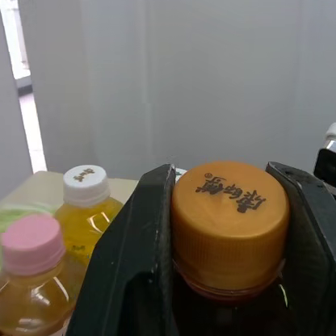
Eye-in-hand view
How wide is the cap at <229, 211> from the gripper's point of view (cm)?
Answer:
about 2.7 cm
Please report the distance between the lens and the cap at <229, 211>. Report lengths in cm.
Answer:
about 7.3 cm
